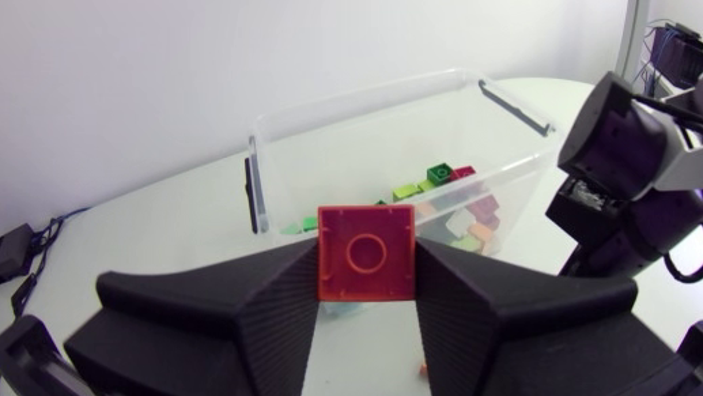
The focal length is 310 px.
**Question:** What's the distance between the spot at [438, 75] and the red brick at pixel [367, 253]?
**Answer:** 31.1 cm

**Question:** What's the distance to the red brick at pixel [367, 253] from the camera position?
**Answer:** 9.9 cm

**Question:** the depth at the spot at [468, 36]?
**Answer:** 61.1 cm

